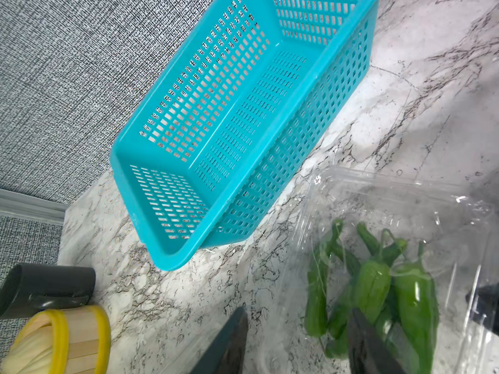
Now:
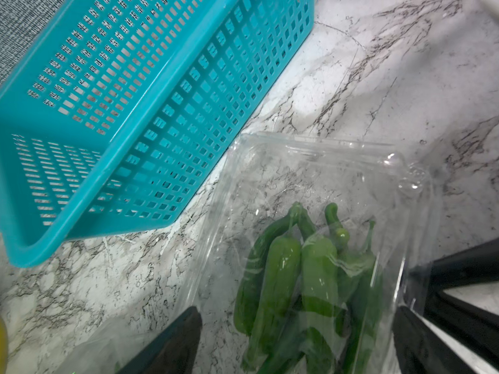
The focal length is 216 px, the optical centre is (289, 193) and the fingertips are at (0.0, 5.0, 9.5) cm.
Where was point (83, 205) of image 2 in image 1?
[211, 225]
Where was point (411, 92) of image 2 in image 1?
[464, 128]
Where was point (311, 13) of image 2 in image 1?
[368, 60]
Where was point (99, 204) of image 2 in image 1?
[217, 224]
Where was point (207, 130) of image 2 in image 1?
[284, 163]
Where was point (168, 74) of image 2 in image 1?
[272, 129]
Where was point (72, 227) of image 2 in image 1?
[202, 241]
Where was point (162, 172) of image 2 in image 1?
[252, 198]
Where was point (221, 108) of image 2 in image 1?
[296, 145]
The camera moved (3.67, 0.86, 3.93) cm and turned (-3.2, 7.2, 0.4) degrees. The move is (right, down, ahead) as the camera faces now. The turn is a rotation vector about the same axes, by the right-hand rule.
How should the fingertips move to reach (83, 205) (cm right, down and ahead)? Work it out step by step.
Same point in image 1: (211, 225)
Lens distortion: small
Corrected for the turn = (211, 225) rotated by (3.2, -7.2, -0.4) degrees = (180, 215)
Parallax in x = 180 - 83 = 97 px
Pixels from centre = 180 - 289 = -109 px
Depth = (focal length * move right - pixels from centre * move ahead) / parallax = (216 * 3.67 - (-109) * 3.93) / 97 = (792.72 - (-428.37)) / 97 = 1221.09 / 97 = 12.6 cm
Right of the camera = (x - centre x) * depth / focal length = (83 - 289) * 12.6 / 216 = -12.0 cm
Down from the camera = (y - centre y) * depth / focal length = (205 - 193) * 12.6 / 216 = 0.7 cm
Offset = (right, down, depth) - fingertips = (-12.0, 0.7, 12.6) - (0.0, 5.0, 9.5) = (-12.0, -4.3, 3.1) cm
Between the fingers? no
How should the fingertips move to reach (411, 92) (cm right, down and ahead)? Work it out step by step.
Same point in image 1: (464, 128)
Lens distortion: small
Corrected for the turn = (464, 128) rotated by (3.2, -7.2, -0.4) degrees = (425, 120)
Parallax in y = 120 - 92 = 28 px
Pixels from centre = 120 - 193 = -73 px
Depth = (focal length * move down - pixels from centre * move ahead) / parallax = (216 * 0.86 - (-73) * 3.93) / 28 = (185.76 - (-286.89)) / 28 = 472.65 / 28 = 16.9 cm
Right of the camera ≈ 9.5 cm
Down from the camera ≈ -7.5 cm
Offset = (right, down, depth) - fingertips = (9.5, -7.5, 16.9) - (0.0, 5.0, 9.5) = (9.5, -12.5, 7.4) cm
Between the fingers? no
